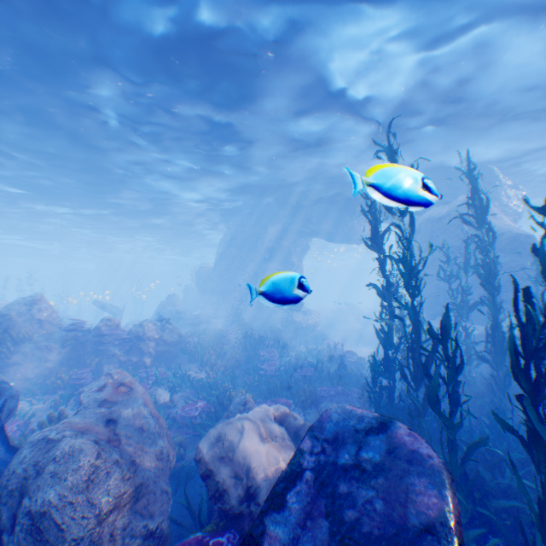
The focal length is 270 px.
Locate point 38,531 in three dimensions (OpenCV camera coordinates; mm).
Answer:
(-3187, 3512, 3715)

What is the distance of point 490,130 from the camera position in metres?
13.8

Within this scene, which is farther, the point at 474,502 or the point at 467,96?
the point at 467,96

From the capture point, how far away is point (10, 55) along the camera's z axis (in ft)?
30.9

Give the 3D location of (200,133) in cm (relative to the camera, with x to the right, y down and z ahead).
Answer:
(-367, -710, 1390)

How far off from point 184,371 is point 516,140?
20891mm

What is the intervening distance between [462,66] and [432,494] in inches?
525

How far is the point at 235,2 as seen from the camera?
25.5 feet

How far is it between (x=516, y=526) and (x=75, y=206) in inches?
1230

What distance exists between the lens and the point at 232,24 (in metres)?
8.41

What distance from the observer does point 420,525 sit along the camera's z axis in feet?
8.45

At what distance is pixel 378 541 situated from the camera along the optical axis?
8.43ft

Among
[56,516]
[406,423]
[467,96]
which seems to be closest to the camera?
[56,516]

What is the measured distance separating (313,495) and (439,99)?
14707 millimetres

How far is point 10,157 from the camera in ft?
52.6

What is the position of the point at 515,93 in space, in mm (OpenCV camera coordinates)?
(10092, -7467, 11352)

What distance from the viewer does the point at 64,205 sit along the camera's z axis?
78.9 ft

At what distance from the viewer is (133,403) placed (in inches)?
271

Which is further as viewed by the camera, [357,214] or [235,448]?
[357,214]

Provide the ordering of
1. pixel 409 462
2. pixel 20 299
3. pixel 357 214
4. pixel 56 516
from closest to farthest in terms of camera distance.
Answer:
1. pixel 409 462
2. pixel 56 516
3. pixel 20 299
4. pixel 357 214

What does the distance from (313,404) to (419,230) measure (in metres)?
13.2

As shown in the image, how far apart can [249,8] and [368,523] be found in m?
11.6

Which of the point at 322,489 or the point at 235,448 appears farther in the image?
the point at 235,448
